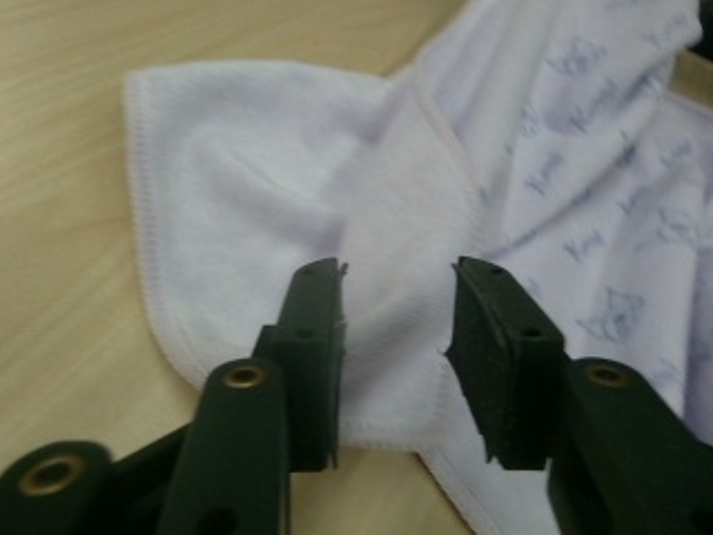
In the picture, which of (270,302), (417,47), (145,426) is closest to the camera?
(145,426)

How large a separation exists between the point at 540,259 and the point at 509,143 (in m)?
0.054

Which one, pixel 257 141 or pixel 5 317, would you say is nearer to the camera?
pixel 5 317

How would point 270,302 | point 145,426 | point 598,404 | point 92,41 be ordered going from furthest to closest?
1. point 92,41
2. point 270,302
3. point 145,426
4. point 598,404

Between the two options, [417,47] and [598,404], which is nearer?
[598,404]

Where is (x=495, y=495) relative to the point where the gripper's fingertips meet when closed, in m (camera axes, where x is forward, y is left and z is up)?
(0.026, -0.032, -0.059)

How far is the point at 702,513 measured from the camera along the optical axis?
4.6 cm

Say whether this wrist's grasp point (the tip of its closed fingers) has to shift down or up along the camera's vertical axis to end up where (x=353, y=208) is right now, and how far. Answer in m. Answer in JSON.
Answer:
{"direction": "up", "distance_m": 0.030}

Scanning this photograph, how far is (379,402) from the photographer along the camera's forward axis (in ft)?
0.459

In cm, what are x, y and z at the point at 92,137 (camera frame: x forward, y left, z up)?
(17.8, 9.8, 4.8)

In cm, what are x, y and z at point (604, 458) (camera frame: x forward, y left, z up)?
(5.5, -2.8, -2.2)

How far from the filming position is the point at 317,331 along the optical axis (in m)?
0.076

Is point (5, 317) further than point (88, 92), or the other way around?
point (88, 92)

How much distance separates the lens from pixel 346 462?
0.442 feet

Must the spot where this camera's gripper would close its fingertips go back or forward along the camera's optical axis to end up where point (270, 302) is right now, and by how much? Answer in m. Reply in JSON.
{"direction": "forward", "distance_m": 0.042}

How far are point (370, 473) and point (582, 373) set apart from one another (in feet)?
0.272

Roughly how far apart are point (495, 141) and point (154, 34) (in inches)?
6.49

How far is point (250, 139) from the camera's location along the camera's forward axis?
18.8 cm

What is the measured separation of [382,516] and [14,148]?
0.170m

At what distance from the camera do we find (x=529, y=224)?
0.204 m

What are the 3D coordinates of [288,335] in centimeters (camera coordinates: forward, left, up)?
(7.5, 1.1, -1.1)

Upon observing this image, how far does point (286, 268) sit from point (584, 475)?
0.389ft

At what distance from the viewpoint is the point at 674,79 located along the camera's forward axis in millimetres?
364

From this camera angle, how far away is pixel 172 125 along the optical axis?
0.579 feet

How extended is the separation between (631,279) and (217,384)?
0.638 ft

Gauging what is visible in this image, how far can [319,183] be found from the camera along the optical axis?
18.9 centimetres

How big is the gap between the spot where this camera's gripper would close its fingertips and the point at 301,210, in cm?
7.3
